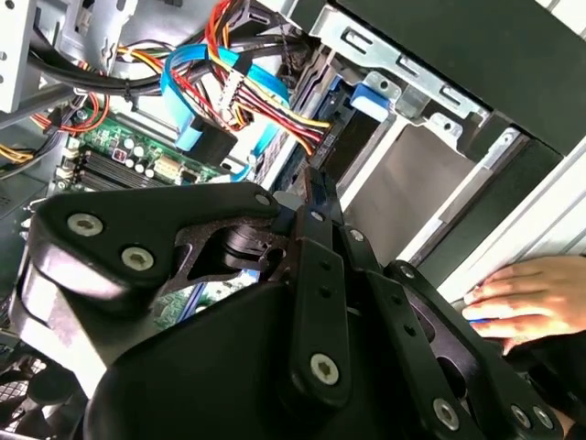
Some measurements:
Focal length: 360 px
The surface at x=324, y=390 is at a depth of 2.4 inches.
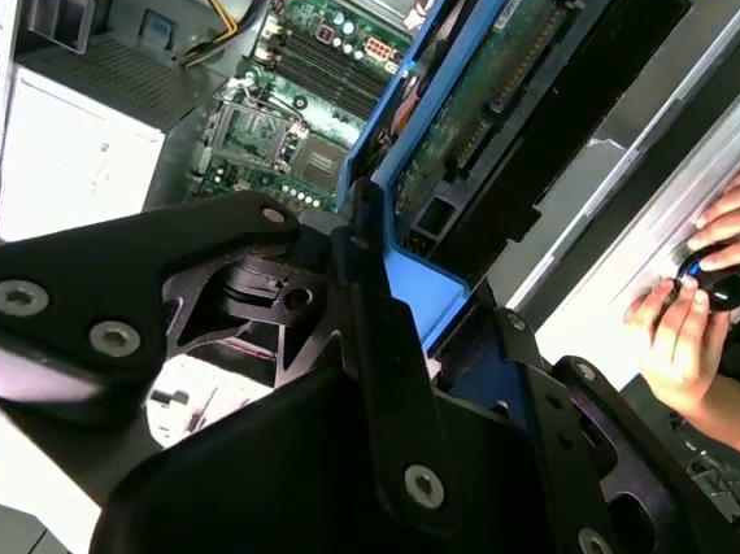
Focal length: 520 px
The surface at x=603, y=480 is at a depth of 4.1 inches.
